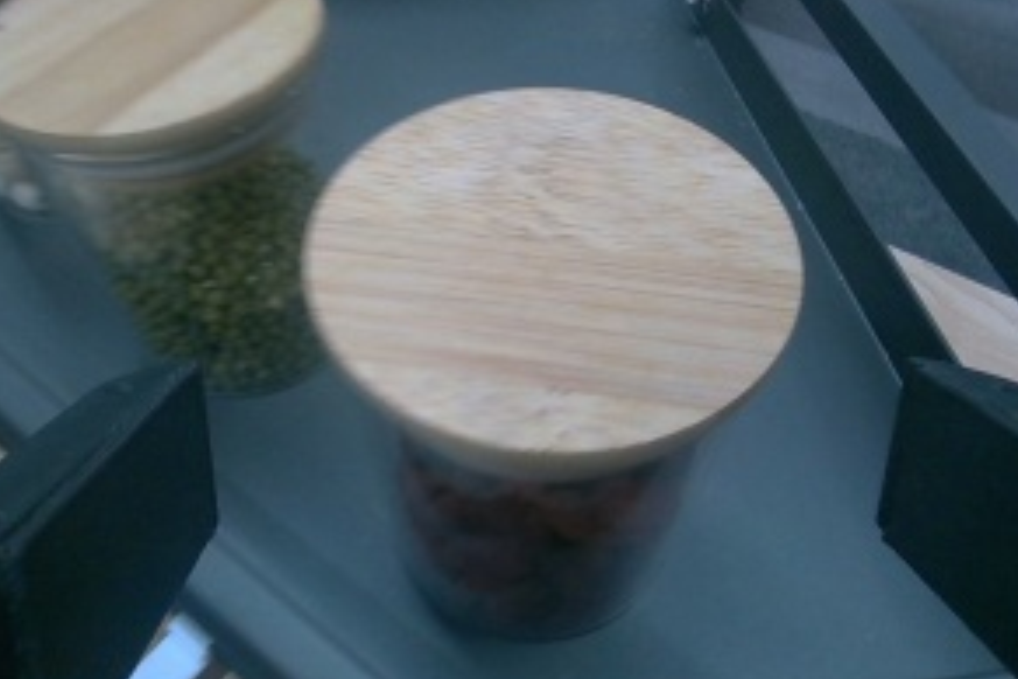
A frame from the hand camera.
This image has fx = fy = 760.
With the camera at the origin and axes x right, y down, z forward, what are the coordinates of the wooden lid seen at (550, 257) in millimetres?
=> [9, -11, 101]
pos of the jar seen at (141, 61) relative to cam, x right, y down, z forward, in millimetres
=> [-60, -50, 133]
